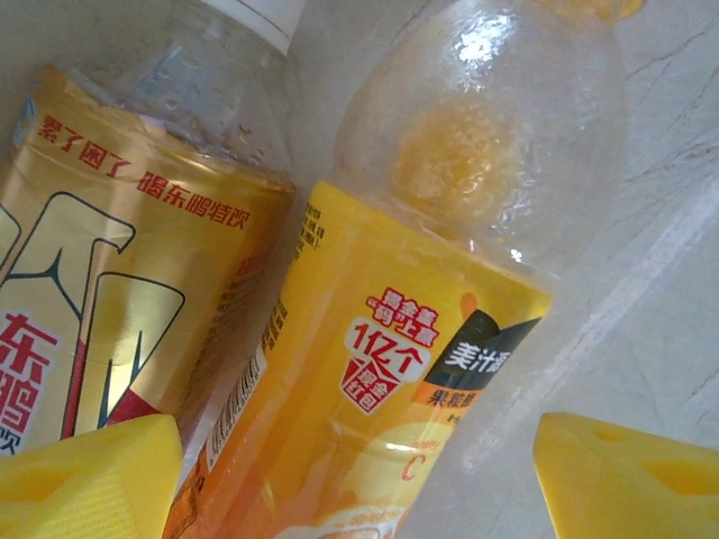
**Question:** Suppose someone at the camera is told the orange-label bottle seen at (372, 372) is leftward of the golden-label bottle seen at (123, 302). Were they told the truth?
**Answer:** no

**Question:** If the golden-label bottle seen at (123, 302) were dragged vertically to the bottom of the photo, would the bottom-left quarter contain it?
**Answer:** yes

